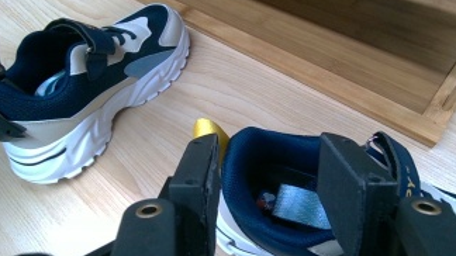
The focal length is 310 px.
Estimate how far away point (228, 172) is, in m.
0.16
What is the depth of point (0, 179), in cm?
30.1
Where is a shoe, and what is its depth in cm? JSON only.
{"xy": [87, 71], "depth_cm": 25.6}
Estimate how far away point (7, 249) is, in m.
0.26
